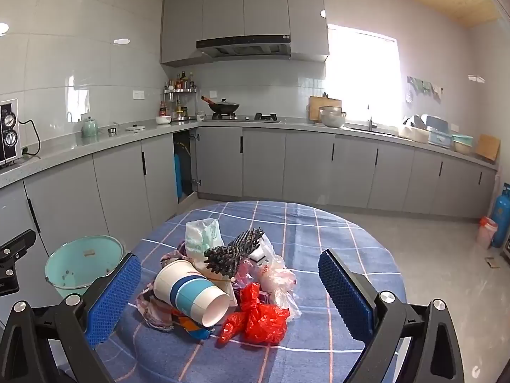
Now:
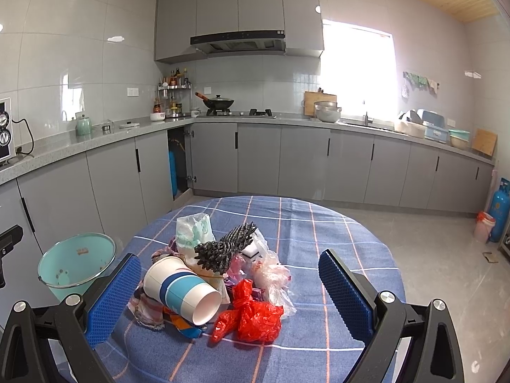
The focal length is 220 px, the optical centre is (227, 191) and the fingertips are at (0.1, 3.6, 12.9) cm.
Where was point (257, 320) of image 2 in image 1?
[264, 322]
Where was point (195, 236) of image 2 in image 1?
[204, 240]
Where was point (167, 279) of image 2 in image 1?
[177, 282]
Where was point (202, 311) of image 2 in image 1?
[211, 314]
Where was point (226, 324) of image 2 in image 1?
[234, 326]
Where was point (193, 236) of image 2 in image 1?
[202, 241]
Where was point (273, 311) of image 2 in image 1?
[280, 313]
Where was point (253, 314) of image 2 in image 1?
[260, 316]
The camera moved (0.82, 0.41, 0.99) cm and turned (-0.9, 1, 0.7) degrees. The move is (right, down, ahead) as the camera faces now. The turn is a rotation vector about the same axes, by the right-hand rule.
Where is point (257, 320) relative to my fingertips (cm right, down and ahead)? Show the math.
In image 1: (264, 322)
Lens distortion: too large to triangulate
Depth by eye ≈ 22.9 cm
Right of the camera ≈ 3.7 cm
Down from the camera ≈ 15.5 cm
From the fingertips = (right, down, depth) - fingertips = (3.7, 15.5, 22.9) - (0.1, 3.6, 12.9) = (3.6, 11.9, 10.0) cm
Between the fingers? no
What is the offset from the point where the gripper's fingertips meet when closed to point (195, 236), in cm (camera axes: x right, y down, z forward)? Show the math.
In image 1: (204, 240)
Lens distortion: small
With the camera's turn undone = (204, 240) rotated by (0.9, -1, -0.7) degrees = (201, 237)
Disparity in x = 201 - 195 = 6 px, too small to triangulate
Depth by eye ≈ 32.2 cm
Right of the camera ≈ -4.8 cm
Down from the camera ≈ 6.7 cm
From the fingertips = (right, down, depth) - fingertips = (-4.8, 6.7, 32.2) - (0.1, 3.6, 12.9) = (-4.9, 3.1, 19.3) cm
Between the fingers? no
